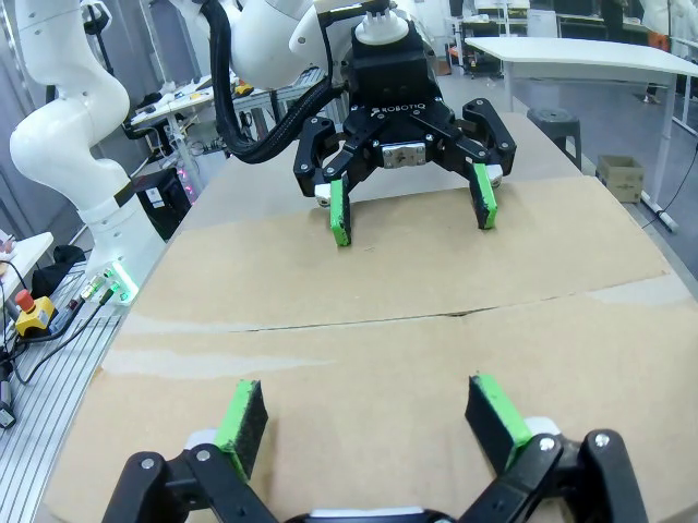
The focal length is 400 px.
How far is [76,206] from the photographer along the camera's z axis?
0.547m

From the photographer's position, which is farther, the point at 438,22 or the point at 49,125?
the point at 438,22

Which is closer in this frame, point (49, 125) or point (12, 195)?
point (49, 125)

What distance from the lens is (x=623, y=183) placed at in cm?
161.2

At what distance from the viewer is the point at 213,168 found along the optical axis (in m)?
2.143

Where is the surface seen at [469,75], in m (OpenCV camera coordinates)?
(1.238, -2.037, 3.633)

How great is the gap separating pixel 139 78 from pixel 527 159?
3986mm

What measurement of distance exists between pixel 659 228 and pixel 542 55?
1039 millimetres

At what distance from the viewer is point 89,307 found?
2.160 feet

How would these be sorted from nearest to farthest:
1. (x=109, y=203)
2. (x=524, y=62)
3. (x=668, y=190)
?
(x=109, y=203) → (x=524, y=62) → (x=668, y=190)

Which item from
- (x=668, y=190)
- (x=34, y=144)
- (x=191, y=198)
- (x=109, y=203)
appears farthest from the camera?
(x=191, y=198)

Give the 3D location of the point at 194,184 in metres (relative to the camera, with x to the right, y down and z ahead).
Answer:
(-0.920, -0.513, 2.173)

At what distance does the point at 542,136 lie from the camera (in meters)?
0.577

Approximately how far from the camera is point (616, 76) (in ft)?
3.491

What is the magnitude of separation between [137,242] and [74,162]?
0.188 m

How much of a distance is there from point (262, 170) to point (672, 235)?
1808 millimetres

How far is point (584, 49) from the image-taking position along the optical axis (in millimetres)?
1201

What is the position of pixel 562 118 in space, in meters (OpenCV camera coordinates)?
(1.022, -0.740, 1.617)

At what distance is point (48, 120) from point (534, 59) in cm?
130.1

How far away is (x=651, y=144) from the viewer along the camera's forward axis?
2105mm

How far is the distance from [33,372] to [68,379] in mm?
112

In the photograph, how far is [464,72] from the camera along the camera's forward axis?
3.670 m

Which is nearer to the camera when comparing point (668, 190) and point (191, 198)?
point (668, 190)
